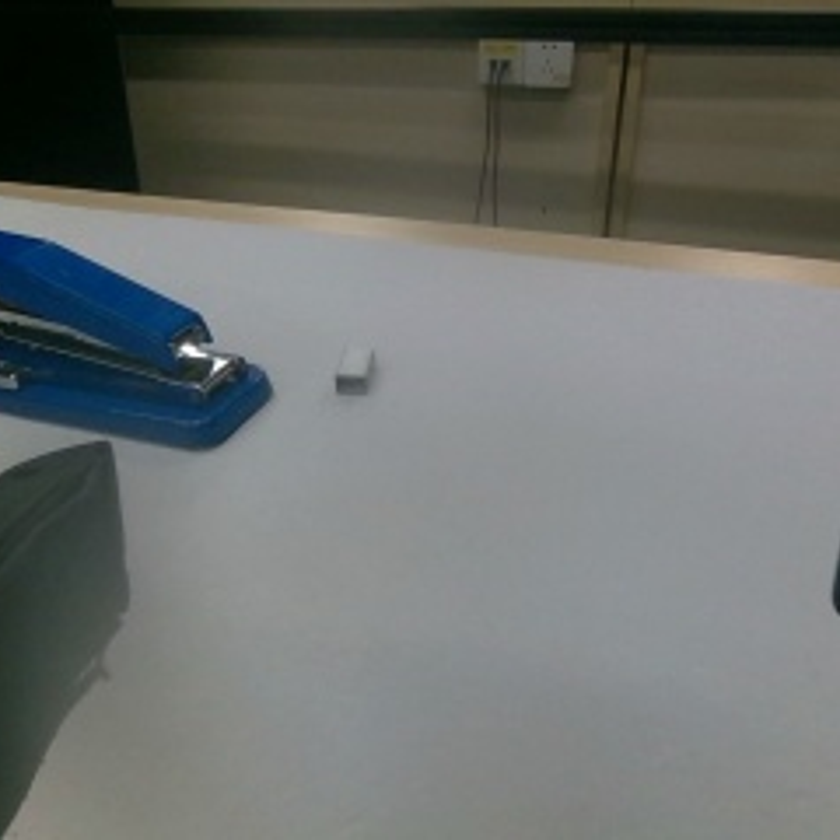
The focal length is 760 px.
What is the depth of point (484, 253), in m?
0.423
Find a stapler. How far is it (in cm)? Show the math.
Position in the image: (85, 355)
Endpoints: (82, 425), (114, 274)
Size in the image = √((114 - 82)² + (425 - 274)²) = 154 px
Actual size ≈ 5.8 cm
Distance from the camera = focal length × actual size / size in the image = 760 × 5.8 / 154 = 28.6 cm
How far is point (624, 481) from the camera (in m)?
0.246
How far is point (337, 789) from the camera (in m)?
0.161
